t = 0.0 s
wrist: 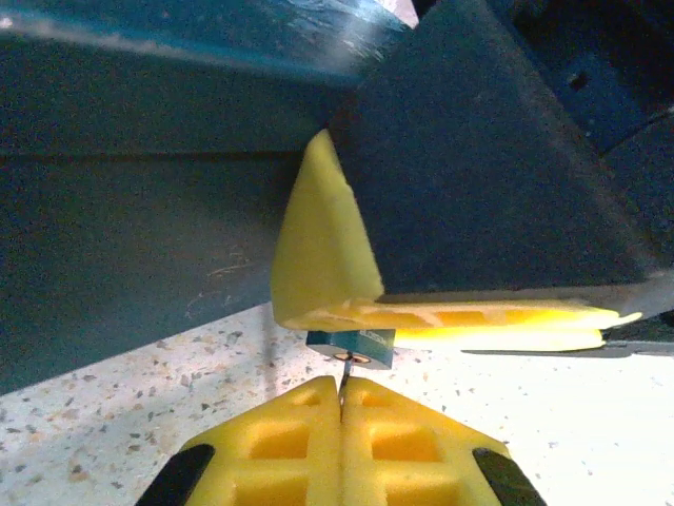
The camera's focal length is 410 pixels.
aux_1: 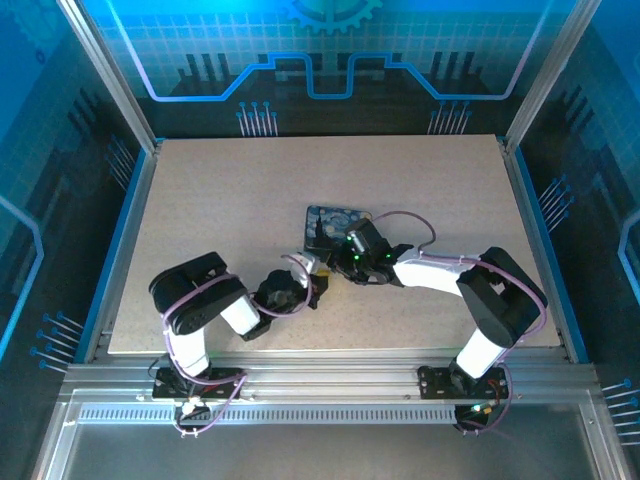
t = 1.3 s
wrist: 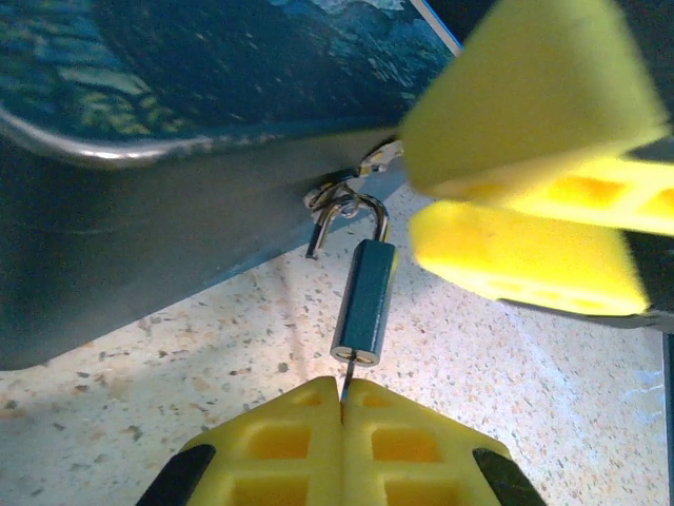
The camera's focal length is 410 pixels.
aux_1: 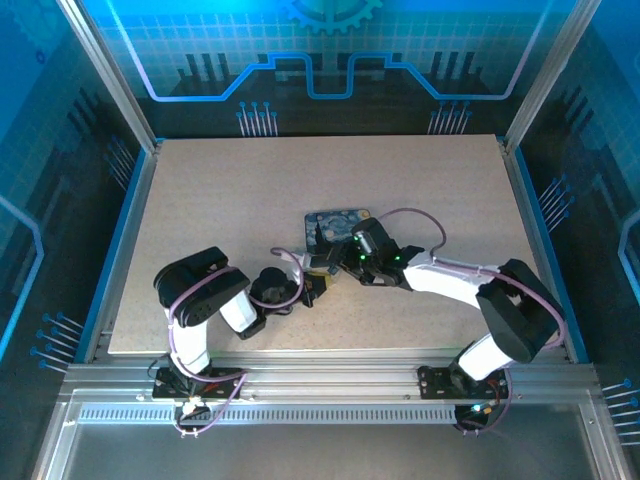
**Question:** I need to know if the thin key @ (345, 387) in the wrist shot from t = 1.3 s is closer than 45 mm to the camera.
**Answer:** no

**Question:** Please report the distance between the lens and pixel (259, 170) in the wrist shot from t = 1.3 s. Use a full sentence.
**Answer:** Measured from the camera, pixel (259, 170) in the wrist shot from t = 1.3 s is 69 mm away.

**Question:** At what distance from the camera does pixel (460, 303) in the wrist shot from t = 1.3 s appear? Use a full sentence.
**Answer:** From where the picture was taken, pixel (460, 303) in the wrist shot from t = 1.3 s is about 217 mm away.

